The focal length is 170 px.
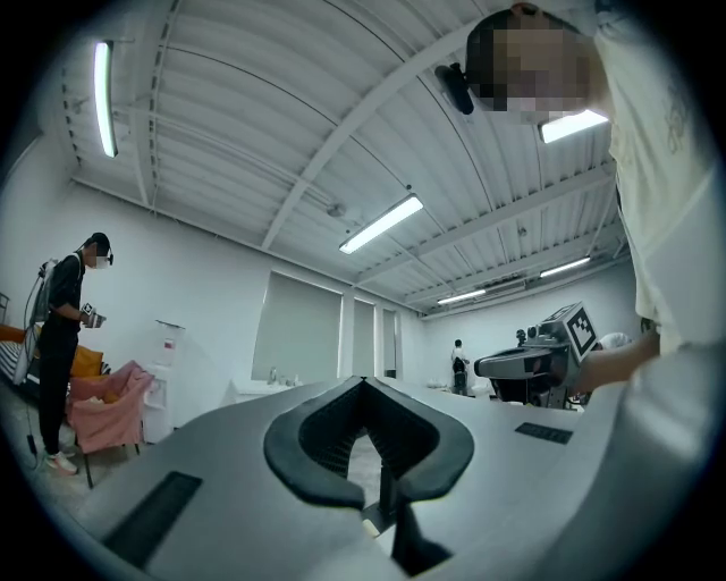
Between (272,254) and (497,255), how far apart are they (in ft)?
13.57

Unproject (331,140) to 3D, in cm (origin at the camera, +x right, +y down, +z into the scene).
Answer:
(-25.8, -121.5, 110.6)

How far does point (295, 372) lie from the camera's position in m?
2.59

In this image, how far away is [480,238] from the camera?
95.48 inches

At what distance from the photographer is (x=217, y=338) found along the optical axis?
6.084ft

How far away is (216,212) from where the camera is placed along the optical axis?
1920 mm

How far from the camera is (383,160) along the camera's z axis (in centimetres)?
144.7

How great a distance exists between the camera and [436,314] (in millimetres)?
5176

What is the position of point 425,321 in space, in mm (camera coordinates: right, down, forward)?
(2127, 1093, 5578)

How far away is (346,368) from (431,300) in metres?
3.10

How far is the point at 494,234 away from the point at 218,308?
431.5cm

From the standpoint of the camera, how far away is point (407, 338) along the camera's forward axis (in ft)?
15.97

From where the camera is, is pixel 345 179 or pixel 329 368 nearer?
pixel 345 179

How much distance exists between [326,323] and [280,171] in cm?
265.3

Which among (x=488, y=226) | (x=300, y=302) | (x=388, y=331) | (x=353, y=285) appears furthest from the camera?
(x=388, y=331)

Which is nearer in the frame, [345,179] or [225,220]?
[345,179]

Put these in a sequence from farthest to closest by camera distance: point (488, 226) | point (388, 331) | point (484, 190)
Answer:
point (388, 331), point (488, 226), point (484, 190)

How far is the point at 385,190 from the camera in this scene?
1.78 metres

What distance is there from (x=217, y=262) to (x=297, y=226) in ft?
4.46

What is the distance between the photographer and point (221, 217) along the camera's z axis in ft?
6.63

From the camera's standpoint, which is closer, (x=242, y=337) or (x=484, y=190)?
(x=484, y=190)

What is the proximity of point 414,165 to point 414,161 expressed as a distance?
0.124 feet

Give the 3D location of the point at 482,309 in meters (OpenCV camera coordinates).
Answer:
(3.463, 0.567, 4.363)
